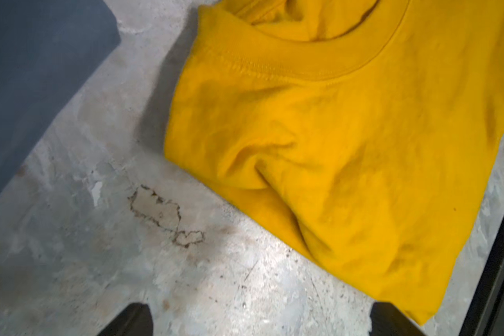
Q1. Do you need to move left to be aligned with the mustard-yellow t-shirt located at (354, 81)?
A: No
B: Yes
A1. A: No

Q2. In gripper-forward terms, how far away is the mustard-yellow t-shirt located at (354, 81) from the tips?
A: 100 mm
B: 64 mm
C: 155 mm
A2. A: 100 mm

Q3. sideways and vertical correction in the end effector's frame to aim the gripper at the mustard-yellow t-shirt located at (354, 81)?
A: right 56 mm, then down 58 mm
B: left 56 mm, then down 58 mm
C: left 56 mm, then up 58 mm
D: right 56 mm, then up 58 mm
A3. D: right 56 mm, then up 58 mm

